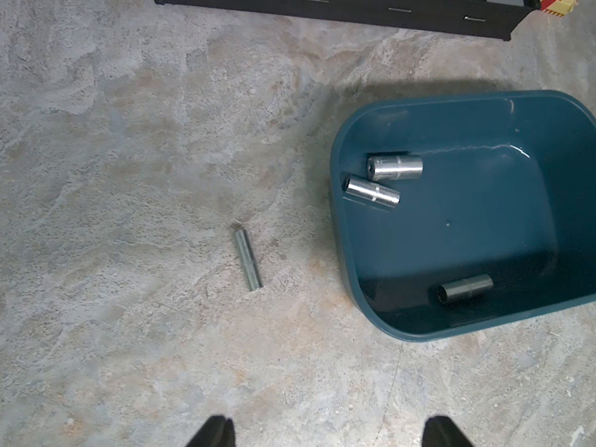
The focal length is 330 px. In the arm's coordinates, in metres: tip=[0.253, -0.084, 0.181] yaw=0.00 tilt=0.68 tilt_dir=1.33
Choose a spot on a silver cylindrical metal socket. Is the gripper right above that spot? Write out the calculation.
Silver cylindrical metal socket: at (388, 167)
Spot straight below the gripper: (288, 354)
Offset right in the image ≈ 0.081 m
Offset up in the image ≈ 0.147 m
Image right, in the arm's axes = (cos(yaw), sin(yaw)) = (cos(0.00), sin(0.00)) = (1.000, 0.000)
Image up, in the arm's axes = (-sin(yaw), cos(yaw)) = (0.000, 1.000)
Move = offset right * image right + offset up * image up = 0.081 * (1.000, 0.000) + 0.147 * (0.000, 1.000) = (0.081, 0.147) m
Target = tip + move = (0.253, -0.084) + (0.081, 0.147) = (0.334, 0.063) m
Length of the move = sqrt(0.081^2 + 0.147^2) = 0.168 m
Lined up (within 0.02 m)? 0.168 >= 0.02, so no
